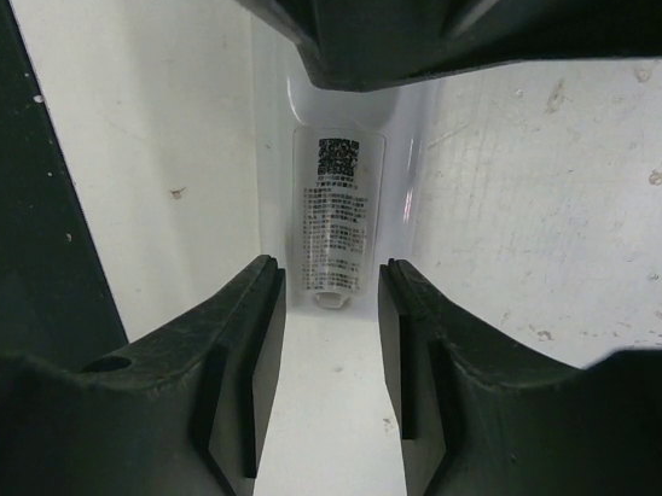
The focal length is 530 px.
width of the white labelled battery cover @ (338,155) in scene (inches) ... 0.9
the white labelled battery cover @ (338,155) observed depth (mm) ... 141
